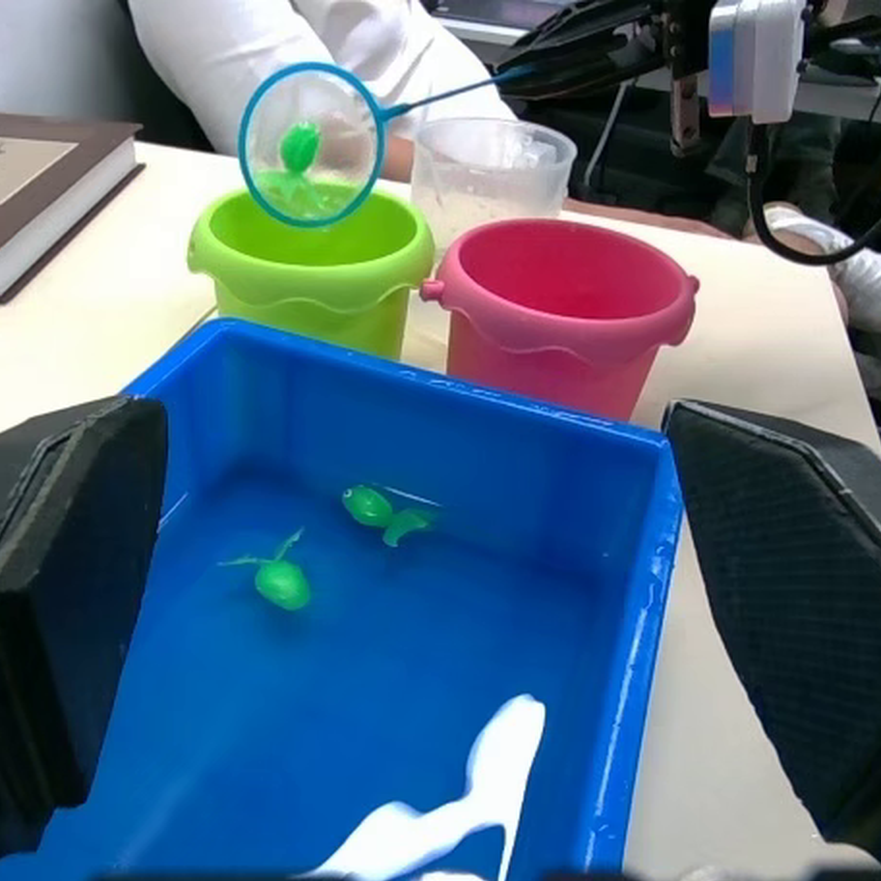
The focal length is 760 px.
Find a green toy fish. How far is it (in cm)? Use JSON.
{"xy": [366, 503], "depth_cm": 30.5}
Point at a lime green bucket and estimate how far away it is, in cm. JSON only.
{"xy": [335, 284], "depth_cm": 31.7}
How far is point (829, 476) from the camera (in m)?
0.07
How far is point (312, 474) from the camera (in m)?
0.32
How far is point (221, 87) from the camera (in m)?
0.81
